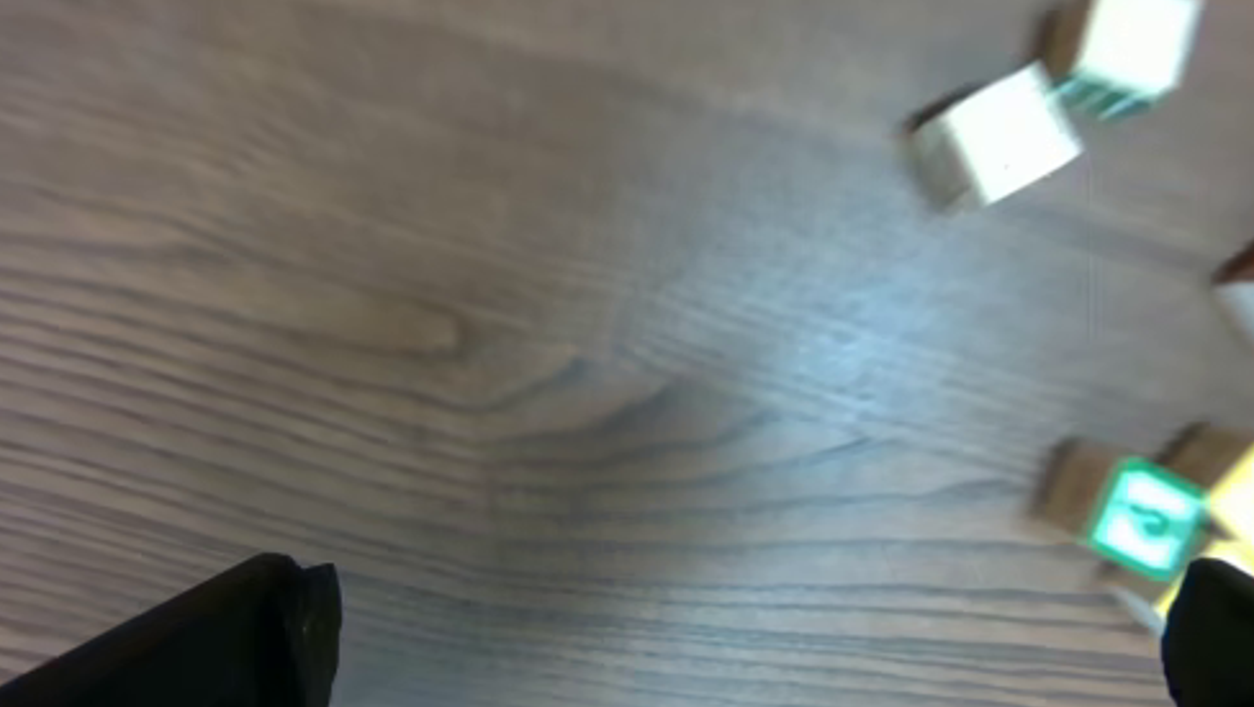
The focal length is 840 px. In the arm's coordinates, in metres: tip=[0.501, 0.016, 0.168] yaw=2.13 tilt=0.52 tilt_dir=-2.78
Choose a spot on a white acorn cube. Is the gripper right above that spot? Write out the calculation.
White acorn cube: pixel (993, 142)
Going straight down, the gripper lands at: (654, 446)
Offset right in the picture: about 0.097 m
Offset up in the picture: about 0.093 m
Picture right, in the arm's axes = (cos(yaw), sin(yaw)) = (cos(2.13), sin(2.13)) = (-0.531, 0.848)
Picture up, in the arm's axes = (-sin(yaw), cos(yaw)) = (-0.848, -0.531)
Move = offset right * picture right + offset up * picture up = 0.097 * (-0.531, 0.848) + 0.093 * (-0.848, -0.531) = (-0.130, 0.033) m
New position = tip + move = (0.501, 0.016) + (-0.130, 0.033) = (0.371, 0.049) m
Distance to move = sqrt((-0.130)^2 + 0.033^2) = 0.134 m
Lined up (within 0.02 m)? 0.134 >= 0.02, so no
